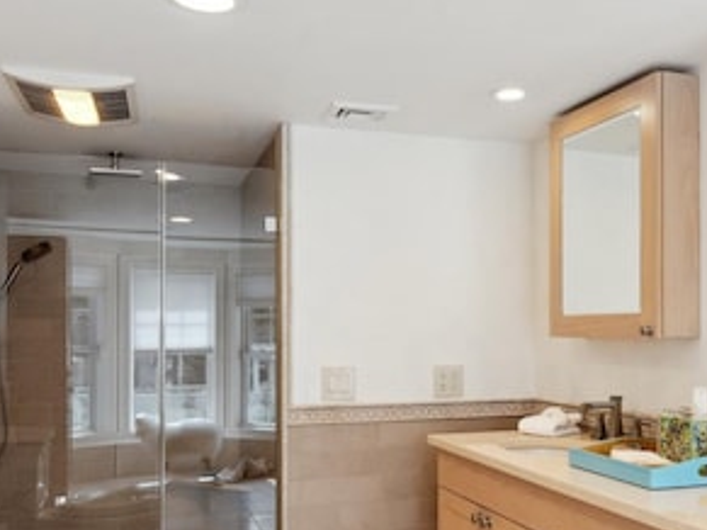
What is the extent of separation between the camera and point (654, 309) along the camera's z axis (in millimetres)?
2179

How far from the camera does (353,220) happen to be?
3025 mm

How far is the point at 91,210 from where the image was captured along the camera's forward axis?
10.8 feet

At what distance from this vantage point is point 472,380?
3077 millimetres

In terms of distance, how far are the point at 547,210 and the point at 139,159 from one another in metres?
1.72

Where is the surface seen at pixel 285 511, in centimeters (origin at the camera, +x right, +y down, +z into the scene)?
(-26, 96, 288)

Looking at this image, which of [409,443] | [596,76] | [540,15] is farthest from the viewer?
[409,443]

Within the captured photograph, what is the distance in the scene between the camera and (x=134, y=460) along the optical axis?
10.7ft

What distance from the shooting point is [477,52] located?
2.21 metres

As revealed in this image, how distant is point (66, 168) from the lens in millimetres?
3379

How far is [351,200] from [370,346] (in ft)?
1.90

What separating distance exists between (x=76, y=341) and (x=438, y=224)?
62.7 inches

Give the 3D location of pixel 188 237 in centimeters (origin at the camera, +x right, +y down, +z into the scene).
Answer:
(-67, -10, 324)

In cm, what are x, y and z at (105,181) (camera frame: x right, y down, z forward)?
(-101, -33, 331)

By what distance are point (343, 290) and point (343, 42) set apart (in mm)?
1078

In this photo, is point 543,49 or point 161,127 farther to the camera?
point 161,127

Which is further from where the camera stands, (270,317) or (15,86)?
(270,317)

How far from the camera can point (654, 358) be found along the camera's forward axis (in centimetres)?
240

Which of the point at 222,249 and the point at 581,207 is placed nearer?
the point at 581,207

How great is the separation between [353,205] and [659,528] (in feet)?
6.07

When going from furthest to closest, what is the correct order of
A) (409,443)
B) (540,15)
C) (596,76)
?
1. (409,443)
2. (596,76)
3. (540,15)

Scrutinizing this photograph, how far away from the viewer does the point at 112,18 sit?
2.07 meters

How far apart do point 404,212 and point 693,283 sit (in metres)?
1.23
